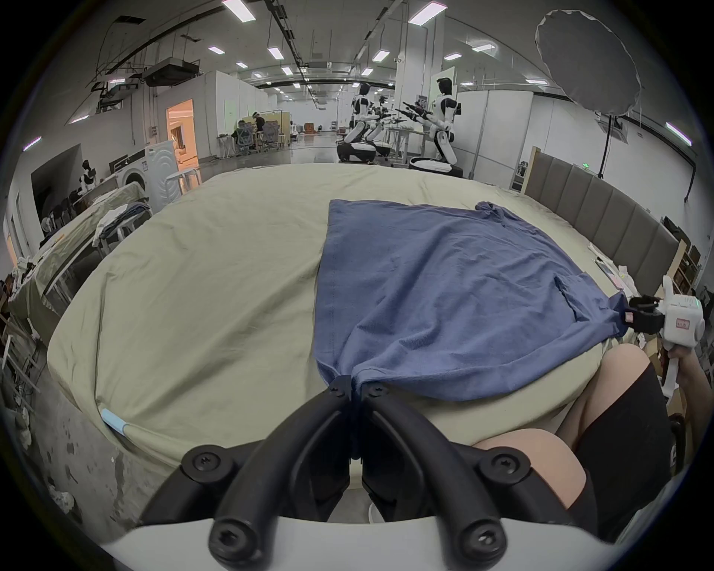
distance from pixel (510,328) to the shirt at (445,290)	10.0 cm
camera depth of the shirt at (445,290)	26.1 cm
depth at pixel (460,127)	298.8 cm
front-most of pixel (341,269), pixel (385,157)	pixel (341,269)
